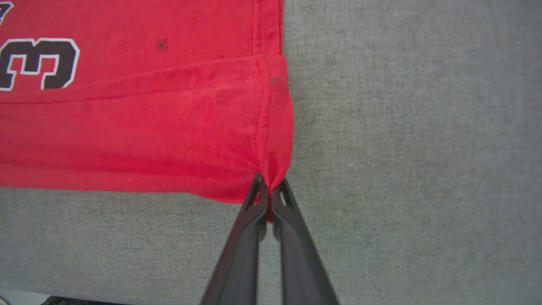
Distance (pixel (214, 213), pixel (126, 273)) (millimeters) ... 84
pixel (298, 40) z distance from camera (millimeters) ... 140
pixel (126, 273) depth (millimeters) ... 152
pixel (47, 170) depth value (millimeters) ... 146
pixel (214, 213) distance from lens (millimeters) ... 143
